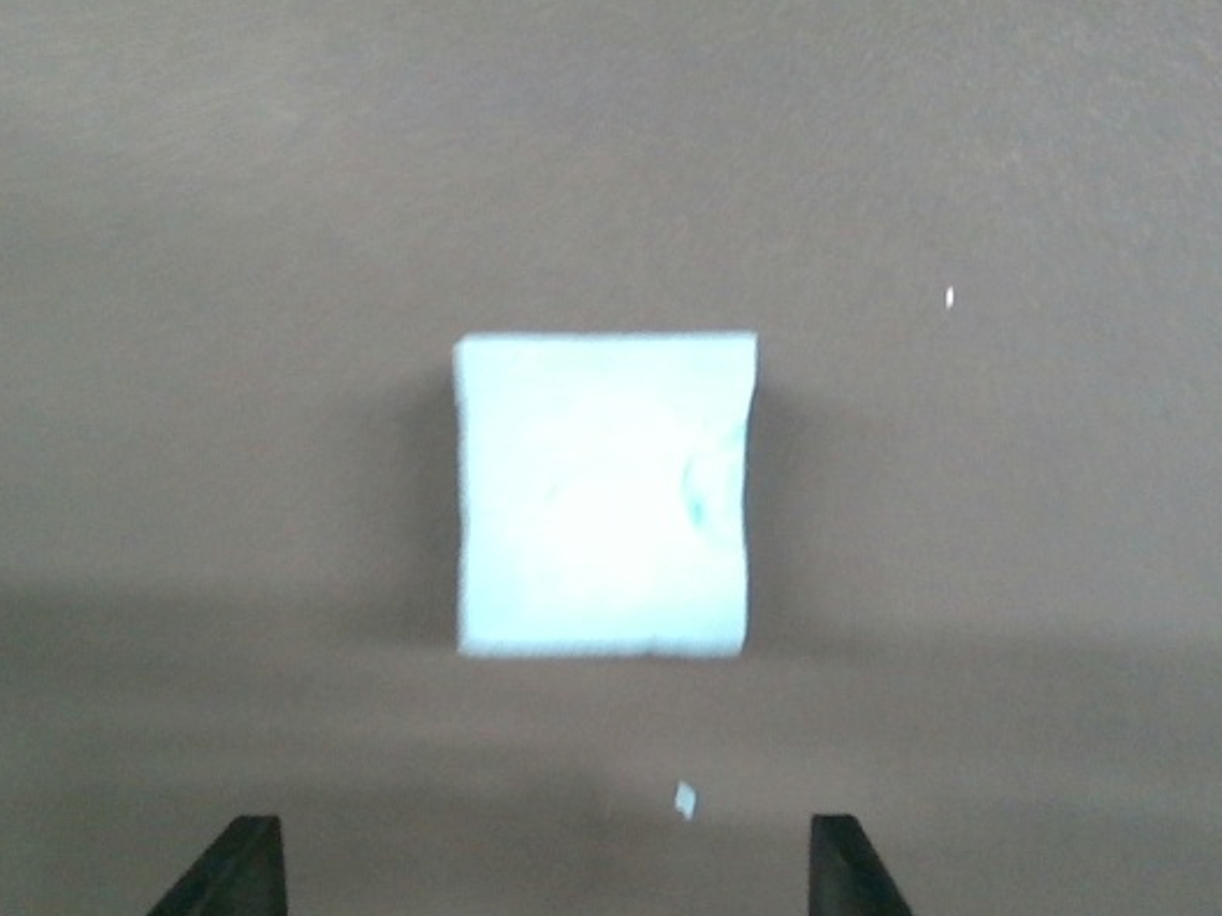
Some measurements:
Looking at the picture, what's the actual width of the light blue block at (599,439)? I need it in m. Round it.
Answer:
The light blue block at (599,439): about 0.06m.
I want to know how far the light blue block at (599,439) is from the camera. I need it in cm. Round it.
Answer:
Maybe 18cm.
